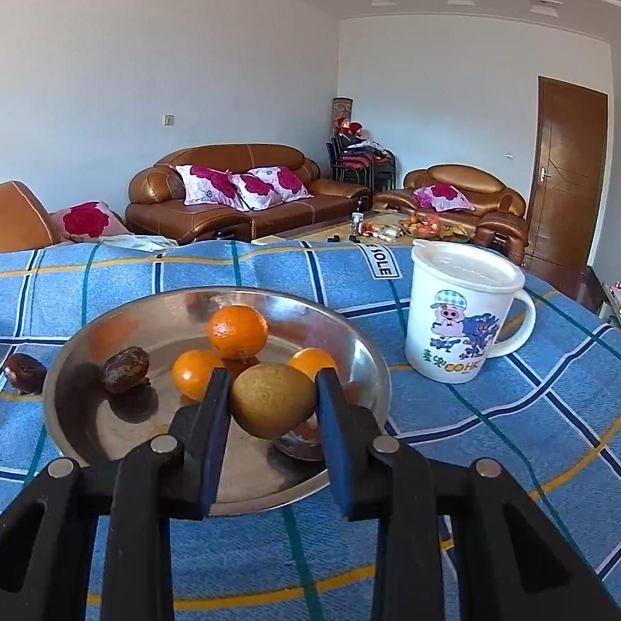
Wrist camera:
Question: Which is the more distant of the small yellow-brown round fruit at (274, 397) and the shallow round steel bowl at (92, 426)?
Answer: It's the shallow round steel bowl.

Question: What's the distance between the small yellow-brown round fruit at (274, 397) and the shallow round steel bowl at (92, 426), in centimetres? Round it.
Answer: 16 cm

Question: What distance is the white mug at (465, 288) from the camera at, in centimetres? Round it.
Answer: It's 21 cm away.

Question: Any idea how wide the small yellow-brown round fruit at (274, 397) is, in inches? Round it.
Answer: roughly 1 in

